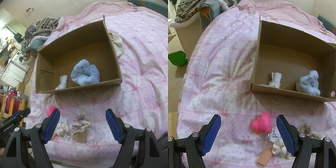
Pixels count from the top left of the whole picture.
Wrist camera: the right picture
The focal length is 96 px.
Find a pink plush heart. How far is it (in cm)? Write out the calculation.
Position in the image: (261, 123)
Endpoints: (250, 124), (271, 122)
Span in pixels = √((271 − 250)² + (124 − 122)²) = 21 px
Physical span ≈ 4.5 cm
Depth = focal length × physical span / span in pixels = 96 × 4.5 / 21 = 20.6 cm
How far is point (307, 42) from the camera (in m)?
0.238
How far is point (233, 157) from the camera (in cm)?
17.1
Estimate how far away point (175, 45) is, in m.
1.249
